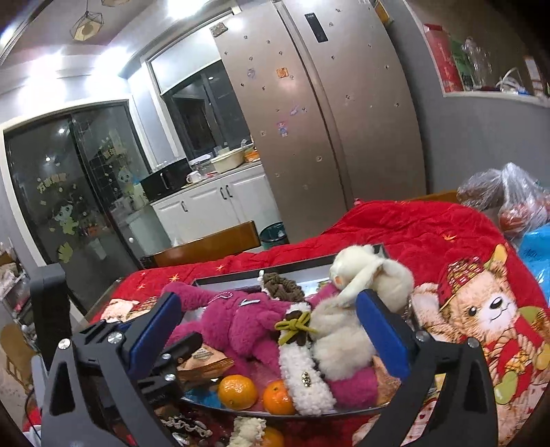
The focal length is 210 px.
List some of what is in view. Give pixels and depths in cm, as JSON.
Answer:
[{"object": "magenta plush", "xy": [237, 323], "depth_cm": 20.9}, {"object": "tray", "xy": [220, 279], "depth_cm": 33.7}, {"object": "cream plush", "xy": [340, 330], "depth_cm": 15.2}, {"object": "brown scrunchie", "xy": [282, 286], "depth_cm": 25.4}]

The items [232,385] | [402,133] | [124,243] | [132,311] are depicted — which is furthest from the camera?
[124,243]

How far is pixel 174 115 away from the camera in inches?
74.13

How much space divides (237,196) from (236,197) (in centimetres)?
1.3

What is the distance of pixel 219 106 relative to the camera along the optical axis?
1780 millimetres

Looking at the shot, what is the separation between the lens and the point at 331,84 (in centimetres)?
81.1

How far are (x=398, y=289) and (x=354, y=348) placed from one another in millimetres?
69

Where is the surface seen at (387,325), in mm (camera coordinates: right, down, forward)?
(51, 41, 74)

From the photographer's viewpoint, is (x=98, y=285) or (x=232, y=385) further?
(x=98, y=285)

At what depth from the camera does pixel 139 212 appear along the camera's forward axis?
1.92 m

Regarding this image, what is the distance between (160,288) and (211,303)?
27.9 centimetres

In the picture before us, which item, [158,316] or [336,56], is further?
[336,56]

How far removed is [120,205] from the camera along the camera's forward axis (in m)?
1.69

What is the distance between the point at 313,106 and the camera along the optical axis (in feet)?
2.94

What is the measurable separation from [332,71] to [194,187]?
140.2 centimetres

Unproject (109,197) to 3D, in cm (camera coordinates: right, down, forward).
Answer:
(-149.9, -30.3, 154.6)

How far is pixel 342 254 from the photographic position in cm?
22.8

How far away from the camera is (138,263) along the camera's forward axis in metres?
1.76
